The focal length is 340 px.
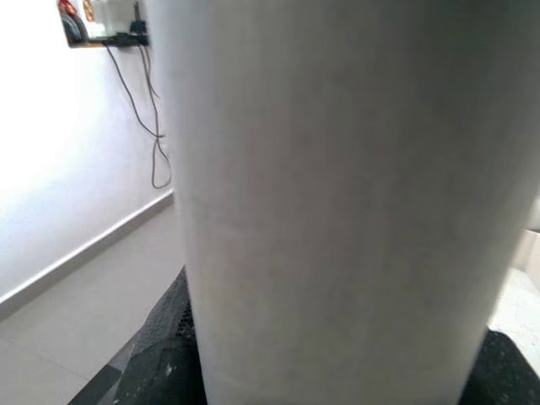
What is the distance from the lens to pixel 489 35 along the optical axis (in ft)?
0.126

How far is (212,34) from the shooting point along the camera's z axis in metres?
0.044

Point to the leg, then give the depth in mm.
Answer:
[337,203], 47 mm

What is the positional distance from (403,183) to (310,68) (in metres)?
0.019

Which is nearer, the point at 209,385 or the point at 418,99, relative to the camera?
the point at 418,99

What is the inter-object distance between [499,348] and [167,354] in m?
0.063

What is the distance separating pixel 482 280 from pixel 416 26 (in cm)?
4.1

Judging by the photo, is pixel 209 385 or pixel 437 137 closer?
pixel 437 137

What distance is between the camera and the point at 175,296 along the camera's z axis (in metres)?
0.071

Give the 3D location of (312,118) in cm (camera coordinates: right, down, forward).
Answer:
(0.5, -1.0, 4.3)

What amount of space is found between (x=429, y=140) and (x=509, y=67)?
0.012 metres

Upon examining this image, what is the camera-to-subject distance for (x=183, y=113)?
0.165ft

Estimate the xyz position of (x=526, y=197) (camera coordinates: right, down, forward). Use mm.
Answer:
(38, 0, 50)

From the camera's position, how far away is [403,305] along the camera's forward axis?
5.3 cm

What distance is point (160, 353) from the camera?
0.061 metres

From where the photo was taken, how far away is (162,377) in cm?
5.8

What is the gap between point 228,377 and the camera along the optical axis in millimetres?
63
